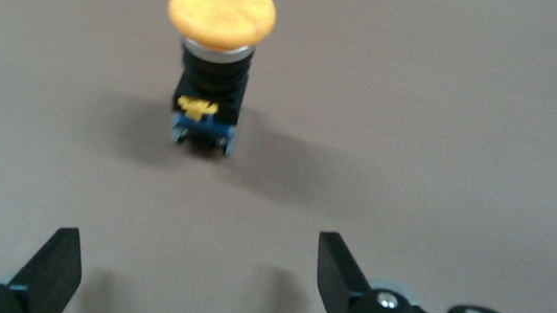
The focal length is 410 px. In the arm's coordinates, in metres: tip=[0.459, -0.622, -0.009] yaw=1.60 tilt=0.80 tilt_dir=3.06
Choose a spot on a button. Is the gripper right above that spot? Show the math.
Button: at (221, 58)
Where the gripper would land: (200, 257)
Error right in the image ≈ 0.003 m
Error up in the image ≈ 0.050 m
Image right, in the arm's axes = (cos(yaw), sin(yaw)) = (cos(1.60), sin(1.60)) = (-0.029, 1.000)
Image up, in the arm's axes = (-sin(yaw), cos(yaw)) = (-1.000, -0.029)
Move = error right × image right + error up × image up = 0.003 × (-0.029, 1.000) + 0.050 × (-1.000, -0.029) = (-0.050, 0.002) m
Target = tip + move = (0.459, -0.622) + (-0.050, 0.002) = (0.409, -0.620) m
Length of the move = √((-0.050)² + 0.002²) = 0.050 m
Lined up (within 0.02 m)? 0.050 ≥ 0.02, so no
